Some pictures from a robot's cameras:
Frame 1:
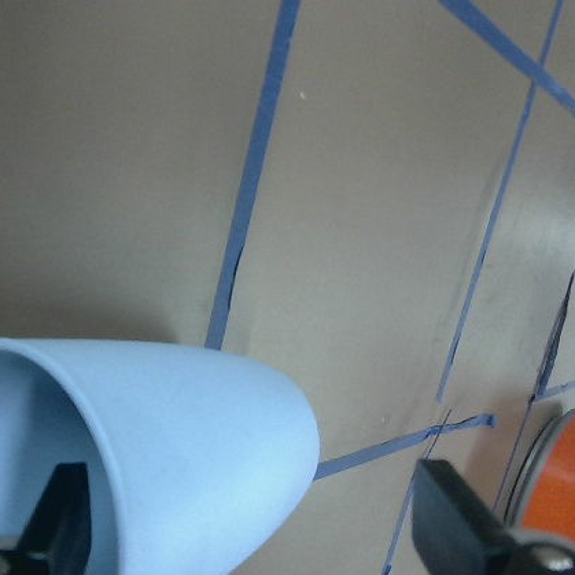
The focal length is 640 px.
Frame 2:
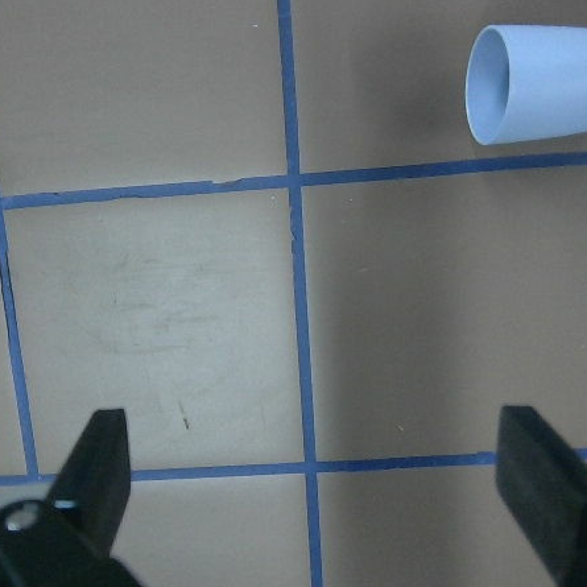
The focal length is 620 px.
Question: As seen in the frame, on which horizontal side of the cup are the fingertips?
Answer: left

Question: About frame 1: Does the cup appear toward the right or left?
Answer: left

